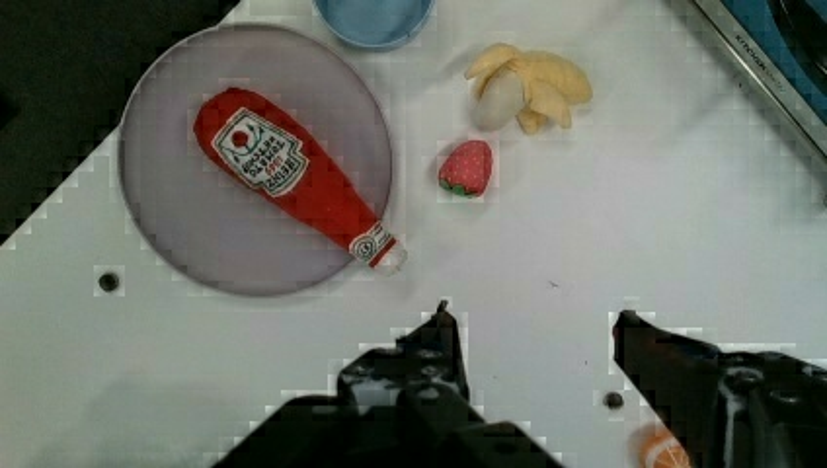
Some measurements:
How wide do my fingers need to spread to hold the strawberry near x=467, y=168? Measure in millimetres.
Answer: 43 mm.
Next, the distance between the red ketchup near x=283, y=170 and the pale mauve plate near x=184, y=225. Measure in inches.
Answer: 4 in.
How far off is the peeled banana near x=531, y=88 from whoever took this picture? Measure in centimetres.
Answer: 55 cm.
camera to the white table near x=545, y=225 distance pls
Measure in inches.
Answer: 22 in.
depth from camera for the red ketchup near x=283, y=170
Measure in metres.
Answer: 0.52 m.
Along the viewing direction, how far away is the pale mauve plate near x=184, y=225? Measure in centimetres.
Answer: 55 cm.
